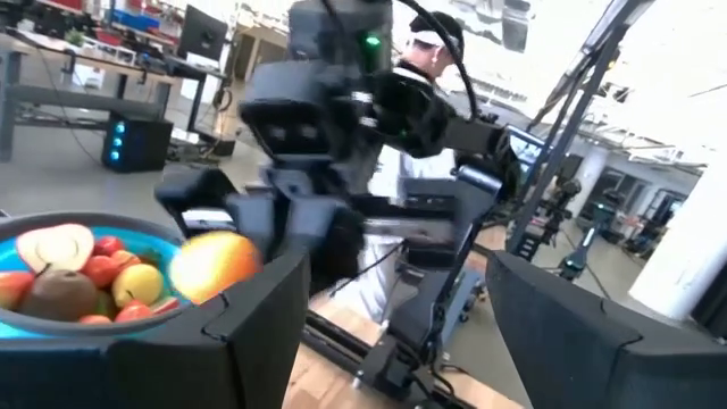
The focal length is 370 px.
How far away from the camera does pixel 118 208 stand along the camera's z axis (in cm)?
258.7

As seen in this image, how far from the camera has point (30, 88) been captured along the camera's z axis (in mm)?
2702

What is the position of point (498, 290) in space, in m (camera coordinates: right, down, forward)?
(0.035, 0.022, 0.098)

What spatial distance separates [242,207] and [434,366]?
1.836ft

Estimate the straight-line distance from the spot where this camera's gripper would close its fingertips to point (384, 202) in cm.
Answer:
10.4

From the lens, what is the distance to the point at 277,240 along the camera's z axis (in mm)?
199

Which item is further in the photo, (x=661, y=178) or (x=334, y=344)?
(x=661, y=178)

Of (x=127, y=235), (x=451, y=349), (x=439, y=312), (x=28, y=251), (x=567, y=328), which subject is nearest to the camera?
(x=567, y=328)

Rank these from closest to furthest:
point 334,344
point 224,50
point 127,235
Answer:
point 127,235 < point 334,344 < point 224,50

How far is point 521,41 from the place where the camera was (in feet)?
14.474

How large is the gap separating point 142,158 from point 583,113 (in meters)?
3.323

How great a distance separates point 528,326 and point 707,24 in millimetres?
4717

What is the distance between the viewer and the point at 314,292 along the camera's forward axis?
19.0 centimetres

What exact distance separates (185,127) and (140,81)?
2.459 ft

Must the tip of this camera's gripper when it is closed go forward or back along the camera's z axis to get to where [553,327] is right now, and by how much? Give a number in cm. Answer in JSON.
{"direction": "back", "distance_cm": 3.5}

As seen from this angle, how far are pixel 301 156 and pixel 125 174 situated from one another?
11.712ft

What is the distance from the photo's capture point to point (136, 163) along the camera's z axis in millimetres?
3180

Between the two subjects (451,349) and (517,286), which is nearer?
(517,286)

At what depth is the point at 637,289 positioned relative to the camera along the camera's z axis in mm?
4663

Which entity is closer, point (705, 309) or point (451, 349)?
point (451, 349)

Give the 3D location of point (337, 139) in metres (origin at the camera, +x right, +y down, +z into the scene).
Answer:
(-0.016, -0.038, 0.206)

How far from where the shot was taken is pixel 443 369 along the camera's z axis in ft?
2.346

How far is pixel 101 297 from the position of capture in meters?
0.343

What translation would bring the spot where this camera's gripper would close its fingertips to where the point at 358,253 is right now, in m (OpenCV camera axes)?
(-0.014, 0.006, 0.093)

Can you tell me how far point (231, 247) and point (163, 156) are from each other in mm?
3714

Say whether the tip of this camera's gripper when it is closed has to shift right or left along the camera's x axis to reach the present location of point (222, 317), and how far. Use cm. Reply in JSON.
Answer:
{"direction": "left", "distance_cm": 3.6}

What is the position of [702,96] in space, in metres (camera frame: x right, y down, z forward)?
(3.979, -1.318, 4.301)
